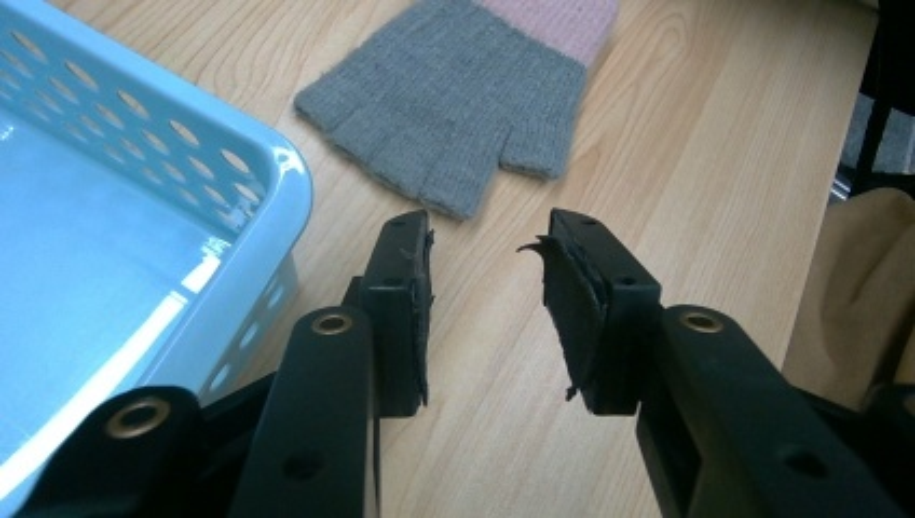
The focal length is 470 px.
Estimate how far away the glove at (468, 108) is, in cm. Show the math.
Physical span ~ 13.1 cm
Endpoints: (298, 108), (577, 108)
Span in pixels = 577 - 298 = 279 px
Depth = focal length * physical span / span in pixels = 470 * 13.1 / 279 = 22.1 cm
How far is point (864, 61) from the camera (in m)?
0.293
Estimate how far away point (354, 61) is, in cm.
21.4
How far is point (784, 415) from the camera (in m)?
0.056
